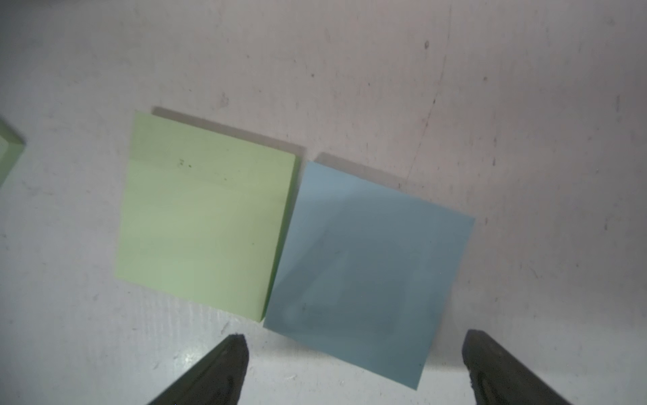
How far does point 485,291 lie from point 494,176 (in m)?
0.050

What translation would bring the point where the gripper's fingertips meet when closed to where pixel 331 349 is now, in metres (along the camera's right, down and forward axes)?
(-0.007, 0.009, 0.009)

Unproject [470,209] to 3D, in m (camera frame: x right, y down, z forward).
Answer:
(0.061, 0.000, 0.102)

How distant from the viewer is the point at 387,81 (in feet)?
0.324

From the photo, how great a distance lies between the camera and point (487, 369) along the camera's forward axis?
0.073 metres

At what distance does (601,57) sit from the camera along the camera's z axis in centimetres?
9.4

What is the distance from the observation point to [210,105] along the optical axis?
103mm

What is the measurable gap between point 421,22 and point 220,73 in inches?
3.54

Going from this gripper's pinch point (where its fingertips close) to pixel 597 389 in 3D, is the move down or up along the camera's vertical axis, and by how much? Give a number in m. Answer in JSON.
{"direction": "down", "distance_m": 0.030}

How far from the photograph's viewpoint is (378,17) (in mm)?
96

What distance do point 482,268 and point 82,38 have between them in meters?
0.208

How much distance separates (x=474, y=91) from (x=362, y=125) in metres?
0.050

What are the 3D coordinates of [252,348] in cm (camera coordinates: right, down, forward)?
(-4.2, 6.6, 11.6)

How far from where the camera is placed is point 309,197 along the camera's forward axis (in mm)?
98

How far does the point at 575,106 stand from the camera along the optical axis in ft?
0.316

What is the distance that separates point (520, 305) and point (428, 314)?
0.046 m

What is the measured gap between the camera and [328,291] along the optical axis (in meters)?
0.101

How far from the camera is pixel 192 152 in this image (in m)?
0.101

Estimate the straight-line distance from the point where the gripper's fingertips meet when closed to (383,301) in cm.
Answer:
2.2

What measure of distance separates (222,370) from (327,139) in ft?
0.299

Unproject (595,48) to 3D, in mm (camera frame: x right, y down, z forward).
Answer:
(108, -63, 94)

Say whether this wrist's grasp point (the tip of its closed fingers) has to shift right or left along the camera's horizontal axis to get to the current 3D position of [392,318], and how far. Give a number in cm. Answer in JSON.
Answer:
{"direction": "right", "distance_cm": 2.0}
